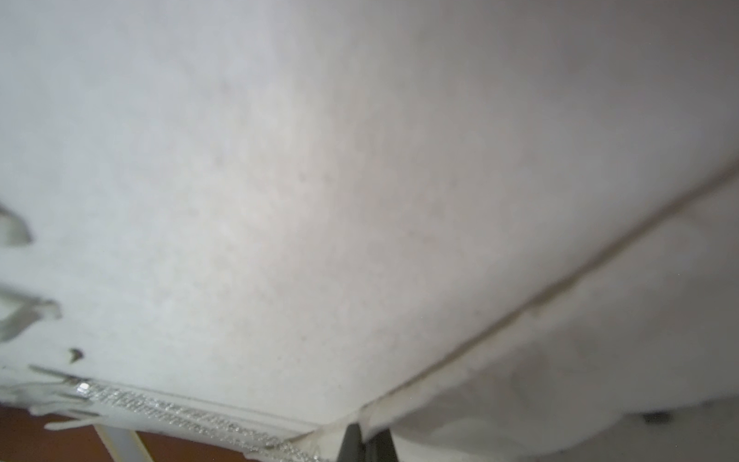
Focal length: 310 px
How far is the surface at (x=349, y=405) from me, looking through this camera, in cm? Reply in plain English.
The surface at (x=349, y=405) appears at a camera distance of 9.2 cm.

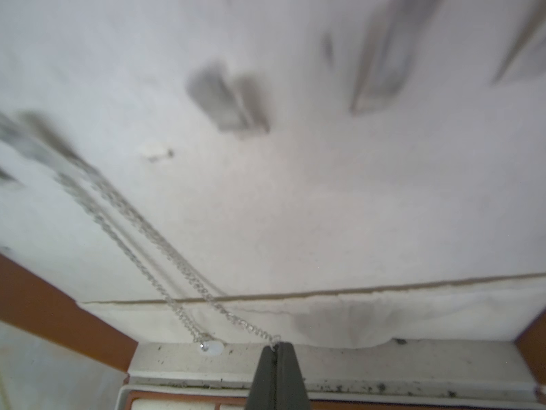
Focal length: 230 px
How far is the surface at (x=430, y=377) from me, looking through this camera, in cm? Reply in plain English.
The surface at (x=430, y=377) appears at a camera distance of 10.7 cm.

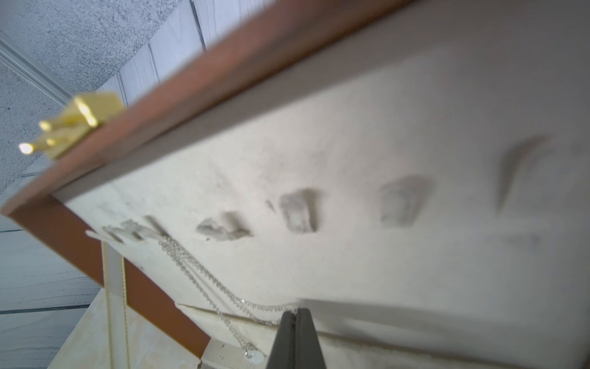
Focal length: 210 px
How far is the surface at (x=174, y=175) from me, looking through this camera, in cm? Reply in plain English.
The surface at (x=174, y=175) appears at a camera distance of 6.7 cm.

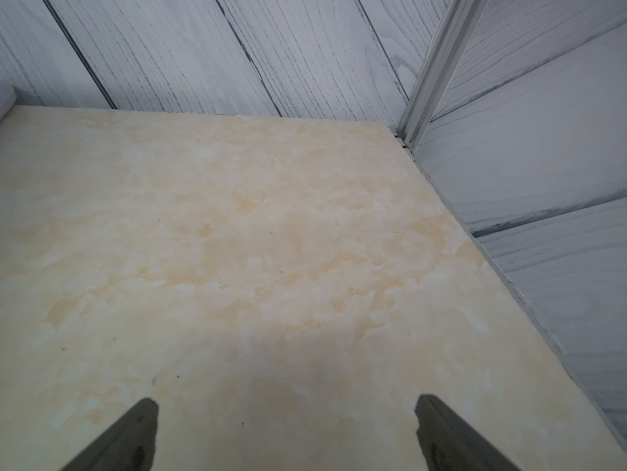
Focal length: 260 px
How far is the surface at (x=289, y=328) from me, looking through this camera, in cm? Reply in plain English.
The surface at (x=289, y=328) appears at a camera distance of 18.2 cm.

